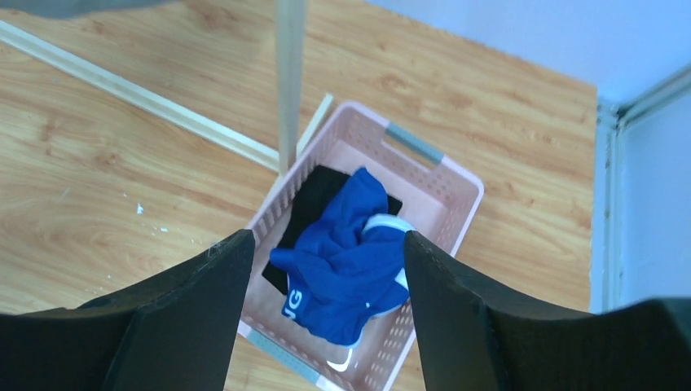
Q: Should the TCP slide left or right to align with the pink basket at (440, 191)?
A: right
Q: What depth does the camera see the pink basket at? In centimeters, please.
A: 48.5 cm
